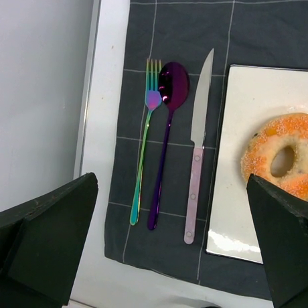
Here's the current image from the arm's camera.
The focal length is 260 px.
Does the fork near x=142, y=148 appear on the left or right relative to the tool tip? left
How far are you from the bagel near x=289, y=154? Measure from the fingertips. Use centimeters. Just the number. 16.3
For this image, determine the depth of the fork near x=142, y=148. Use centimeters. Just the number. 33.8
